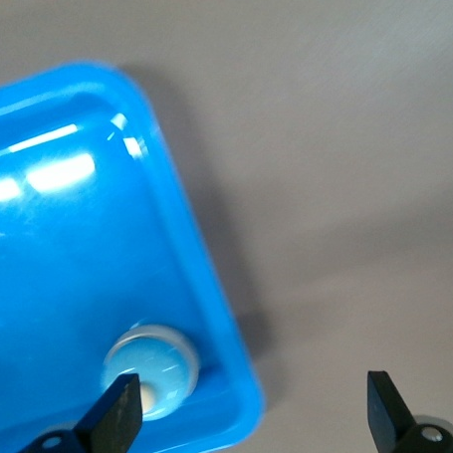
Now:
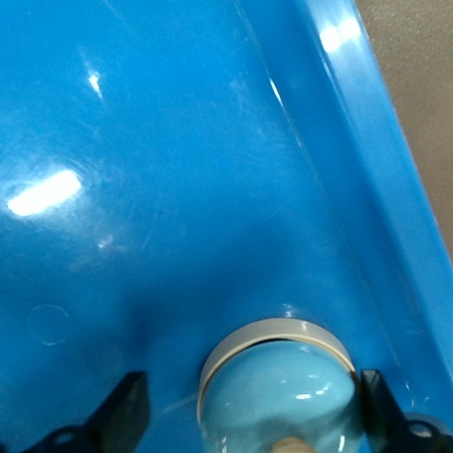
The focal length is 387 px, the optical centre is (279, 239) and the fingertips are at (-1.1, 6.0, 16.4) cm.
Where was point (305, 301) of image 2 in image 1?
[162, 315]
